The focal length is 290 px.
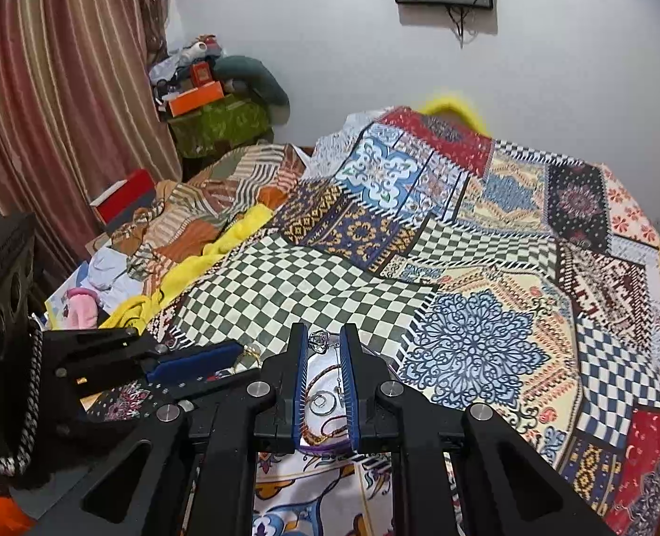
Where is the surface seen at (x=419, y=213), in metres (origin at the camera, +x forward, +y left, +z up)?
(0.433, -0.138, 0.084)

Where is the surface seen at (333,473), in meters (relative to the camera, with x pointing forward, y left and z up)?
(0.177, -0.004, -0.153)

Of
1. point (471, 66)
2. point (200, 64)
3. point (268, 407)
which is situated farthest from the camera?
point (200, 64)

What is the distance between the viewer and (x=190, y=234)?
2.345 ft

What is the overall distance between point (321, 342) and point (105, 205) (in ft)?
3.617

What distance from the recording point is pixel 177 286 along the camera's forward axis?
421 millimetres

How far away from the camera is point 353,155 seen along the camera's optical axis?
0.474 metres

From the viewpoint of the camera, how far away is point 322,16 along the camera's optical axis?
99.3cm

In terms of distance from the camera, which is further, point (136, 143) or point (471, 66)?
point (136, 143)

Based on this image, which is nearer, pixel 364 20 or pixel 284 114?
pixel 364 20

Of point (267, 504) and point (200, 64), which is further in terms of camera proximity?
point (200, 64)

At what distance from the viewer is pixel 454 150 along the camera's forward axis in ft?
1.741

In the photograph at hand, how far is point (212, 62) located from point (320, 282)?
4.699ft

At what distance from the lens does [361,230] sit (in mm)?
418

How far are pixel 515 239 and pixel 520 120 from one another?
3.177ft

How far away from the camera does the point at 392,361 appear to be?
0.245 m

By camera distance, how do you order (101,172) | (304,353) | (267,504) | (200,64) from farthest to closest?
(101,172) → (200,64) → (267,504) → (304,353)

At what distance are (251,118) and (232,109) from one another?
0.145m

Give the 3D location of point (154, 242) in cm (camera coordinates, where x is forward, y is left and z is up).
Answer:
(70.4, 48.8, 7.0)

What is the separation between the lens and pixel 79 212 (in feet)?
3.786

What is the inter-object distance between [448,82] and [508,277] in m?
1.108

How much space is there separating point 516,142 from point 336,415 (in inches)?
51.62

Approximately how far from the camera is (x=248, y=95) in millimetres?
1341
